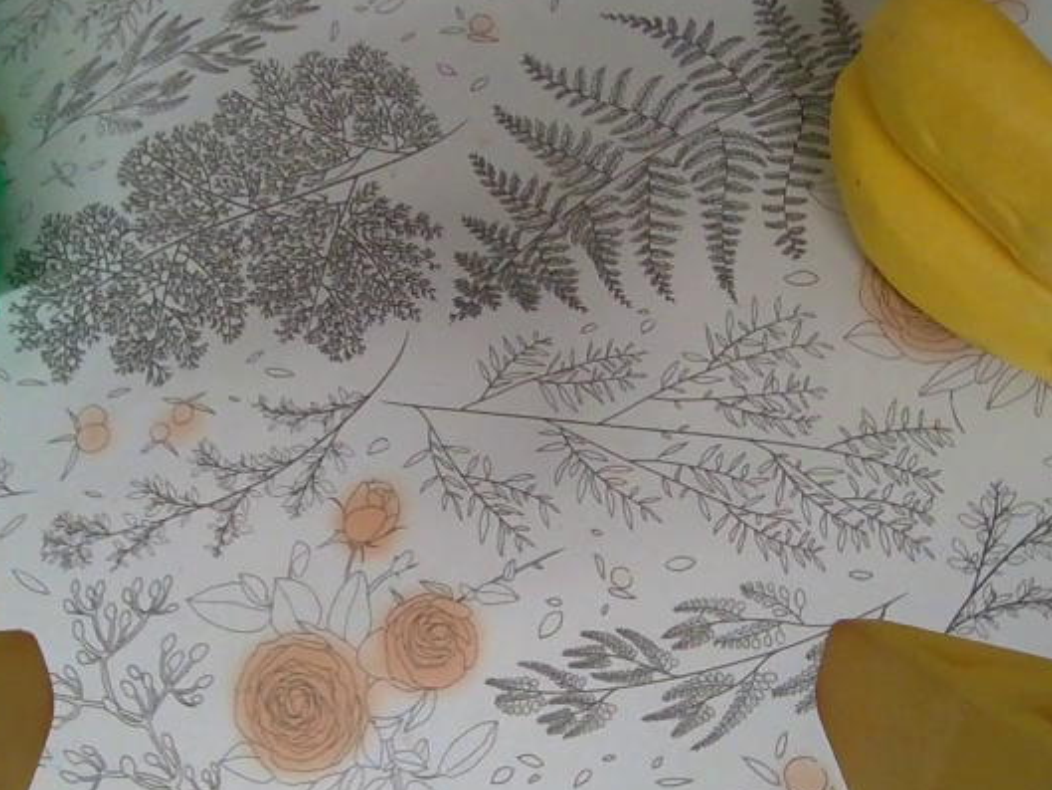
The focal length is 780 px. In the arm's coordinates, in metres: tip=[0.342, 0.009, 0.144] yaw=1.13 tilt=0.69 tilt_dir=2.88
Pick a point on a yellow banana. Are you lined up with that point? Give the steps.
Yellow banana: pixel (917, 235)
Spot straight below the gripper: (498, 602)
Error right in the picture ≈ 0.112 m
Error up in the picture ≈ 0.089 m
Picture right, in the arm's axes = (cos(yaw), sin(yaw)) = (cos(1.13), sin(1.13)) = (0.427, 0.904)
Picture up, in the arm's axes = (-sin(yaw), cos(yaw)) = (-0.904, 0.427)
Move = error right · picture right + error up · picture up = 0.112 · (0.427, 0.904) + 0.089 · (-0.904, 0.427) = (-0.033, 0.139) m
New position = tip + move = (0.342, 0.009) + (-0.033, 0.139) = (0.309, 0.148) m
Length of the move = √((-0.033)² + 0.139²) = 0.143 m
Lined up (within 0.02 m)? 0.143 ≥ 0.02, so no
